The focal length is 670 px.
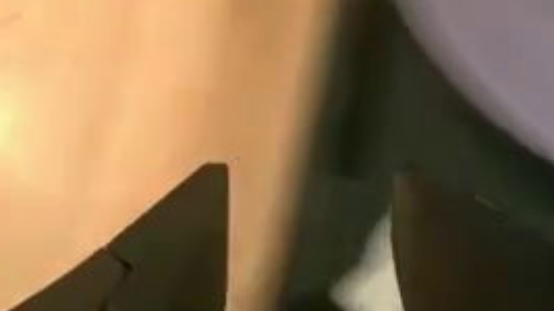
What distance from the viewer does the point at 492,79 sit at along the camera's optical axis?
0.700 feet

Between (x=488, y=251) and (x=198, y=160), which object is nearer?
(x=488, y=251)

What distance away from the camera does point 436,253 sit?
0.286 ft

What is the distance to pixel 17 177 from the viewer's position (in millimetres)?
311

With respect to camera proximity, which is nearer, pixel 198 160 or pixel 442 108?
pixel 442 108

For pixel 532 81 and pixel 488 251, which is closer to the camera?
pixel 488 251

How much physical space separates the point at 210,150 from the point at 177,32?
59 mm

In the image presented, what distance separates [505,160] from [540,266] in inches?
6.84

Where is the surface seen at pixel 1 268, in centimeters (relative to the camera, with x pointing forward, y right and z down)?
(30.3, -12.3, 5.0)

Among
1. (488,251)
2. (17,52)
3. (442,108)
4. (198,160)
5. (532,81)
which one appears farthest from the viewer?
(17,52)

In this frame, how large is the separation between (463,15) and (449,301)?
16.4cm

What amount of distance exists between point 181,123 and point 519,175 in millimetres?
136

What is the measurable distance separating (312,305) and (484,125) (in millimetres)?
88

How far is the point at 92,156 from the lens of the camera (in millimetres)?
300

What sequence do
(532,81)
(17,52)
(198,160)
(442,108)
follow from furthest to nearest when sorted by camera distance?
(17,52) > (198,160) > (442,108) > (532,81)

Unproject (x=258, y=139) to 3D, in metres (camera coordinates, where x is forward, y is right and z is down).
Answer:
(0.274, -0.008, -0.007)

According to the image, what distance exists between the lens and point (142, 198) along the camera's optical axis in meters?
0.286

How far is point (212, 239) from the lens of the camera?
82 millimetres

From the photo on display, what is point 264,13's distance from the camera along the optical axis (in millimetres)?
286

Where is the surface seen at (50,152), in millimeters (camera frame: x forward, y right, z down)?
(308, -104, -2)

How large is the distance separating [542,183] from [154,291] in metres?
0.195

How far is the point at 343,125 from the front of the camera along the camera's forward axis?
25.1 centimetres

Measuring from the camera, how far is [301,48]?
277mm
